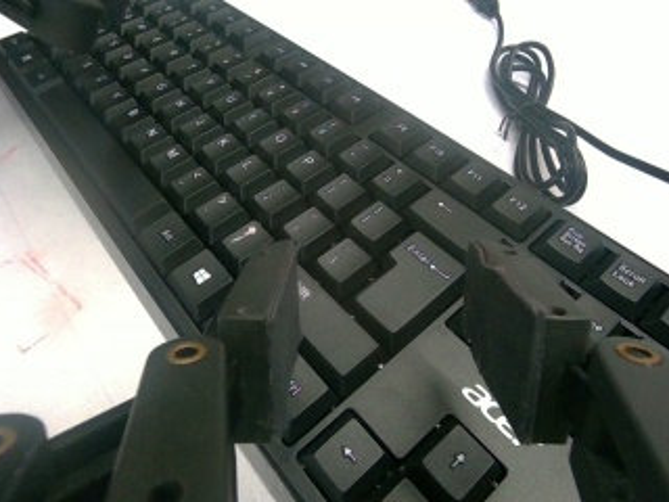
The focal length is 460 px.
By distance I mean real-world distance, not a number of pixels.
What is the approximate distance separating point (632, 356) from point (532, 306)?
0.051 feet

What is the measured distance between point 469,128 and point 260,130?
0.334ft

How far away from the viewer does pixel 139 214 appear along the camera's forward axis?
16.8cm

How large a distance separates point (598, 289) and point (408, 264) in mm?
59

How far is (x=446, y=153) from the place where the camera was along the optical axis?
0.176 meters

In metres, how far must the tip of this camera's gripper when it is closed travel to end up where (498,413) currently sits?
0.049

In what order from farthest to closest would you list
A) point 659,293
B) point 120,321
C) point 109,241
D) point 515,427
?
point 109,241, point 120,321, point 659,293, point 515,427

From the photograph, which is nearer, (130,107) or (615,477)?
(615,477)

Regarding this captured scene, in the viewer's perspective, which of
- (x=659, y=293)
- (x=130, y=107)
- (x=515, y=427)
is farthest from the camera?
(x=130, y=107)

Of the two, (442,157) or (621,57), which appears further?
(621,57)

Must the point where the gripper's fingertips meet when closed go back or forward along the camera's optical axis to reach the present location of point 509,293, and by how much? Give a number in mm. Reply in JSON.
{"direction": "back", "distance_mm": 31}

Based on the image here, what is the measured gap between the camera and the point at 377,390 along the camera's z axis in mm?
126

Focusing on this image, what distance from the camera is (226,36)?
24.4 centimetres

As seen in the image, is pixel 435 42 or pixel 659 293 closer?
pixel 659 293

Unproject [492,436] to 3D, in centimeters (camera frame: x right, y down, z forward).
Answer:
(4.1, 4.8, 11.7)

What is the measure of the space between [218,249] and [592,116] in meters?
0.196

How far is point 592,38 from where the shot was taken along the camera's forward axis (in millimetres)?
271

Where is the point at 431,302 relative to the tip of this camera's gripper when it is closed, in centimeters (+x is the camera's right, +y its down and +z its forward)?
(1.9, 0.7, 2.5)

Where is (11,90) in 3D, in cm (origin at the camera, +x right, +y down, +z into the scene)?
(-16.4, -8.1, 23.1)

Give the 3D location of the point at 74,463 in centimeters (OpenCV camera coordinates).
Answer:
(-3.5, 2.9, 6.1)

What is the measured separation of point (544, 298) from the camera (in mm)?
76

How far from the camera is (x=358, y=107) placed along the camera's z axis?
195mm

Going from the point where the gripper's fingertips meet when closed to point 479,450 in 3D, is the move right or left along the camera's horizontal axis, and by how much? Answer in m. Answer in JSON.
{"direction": "right", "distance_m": 0.025}

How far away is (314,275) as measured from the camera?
0.151 m

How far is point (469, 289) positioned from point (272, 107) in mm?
136

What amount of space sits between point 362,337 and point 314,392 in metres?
0.021

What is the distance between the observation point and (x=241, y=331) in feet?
0.241
